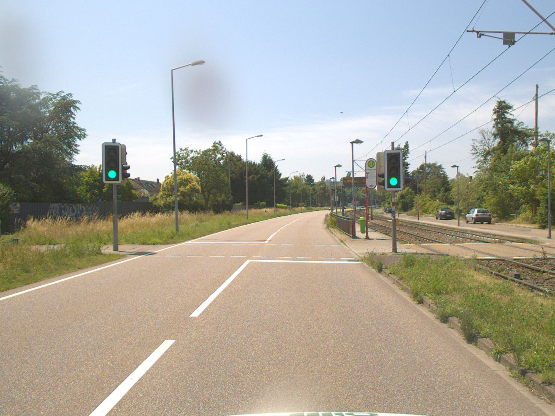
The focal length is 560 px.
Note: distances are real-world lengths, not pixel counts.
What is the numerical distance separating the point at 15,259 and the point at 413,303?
9.83 metres

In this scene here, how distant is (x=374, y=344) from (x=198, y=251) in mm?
13737

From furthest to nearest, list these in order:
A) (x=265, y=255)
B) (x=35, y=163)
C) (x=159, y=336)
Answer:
(x=35, y=163)
(x=265, y=255)
(x=159, y=336)

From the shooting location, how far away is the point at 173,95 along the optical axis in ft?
95.6

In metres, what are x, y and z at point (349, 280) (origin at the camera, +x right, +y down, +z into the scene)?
(1.52, 1.48, 11.84)

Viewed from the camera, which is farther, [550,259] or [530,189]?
[530,189]

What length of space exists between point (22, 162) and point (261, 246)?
2393 cm

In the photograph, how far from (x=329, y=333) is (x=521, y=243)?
734 inches

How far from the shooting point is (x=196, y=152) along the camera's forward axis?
77.4 m

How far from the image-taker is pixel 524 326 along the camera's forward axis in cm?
578

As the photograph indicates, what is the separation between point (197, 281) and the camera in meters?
11.7

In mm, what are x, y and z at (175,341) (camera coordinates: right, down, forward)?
(-1160, 1454, 6478)

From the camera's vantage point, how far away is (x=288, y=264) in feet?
49.8

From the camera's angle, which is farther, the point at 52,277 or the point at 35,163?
the point at 35,163

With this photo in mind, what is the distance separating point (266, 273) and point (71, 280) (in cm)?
426

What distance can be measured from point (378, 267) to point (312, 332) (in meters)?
7.44

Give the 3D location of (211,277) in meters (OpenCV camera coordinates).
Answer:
(-1.44, 1.45, 12.35)

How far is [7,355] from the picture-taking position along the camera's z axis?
598 centimetres

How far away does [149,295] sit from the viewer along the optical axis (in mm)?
9803

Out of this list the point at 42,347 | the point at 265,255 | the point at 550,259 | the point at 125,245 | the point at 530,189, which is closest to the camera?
the point at 42,347

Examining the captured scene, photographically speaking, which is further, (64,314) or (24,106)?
(24,106)

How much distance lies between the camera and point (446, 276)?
9872 mm

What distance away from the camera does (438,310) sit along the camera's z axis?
25.8ft
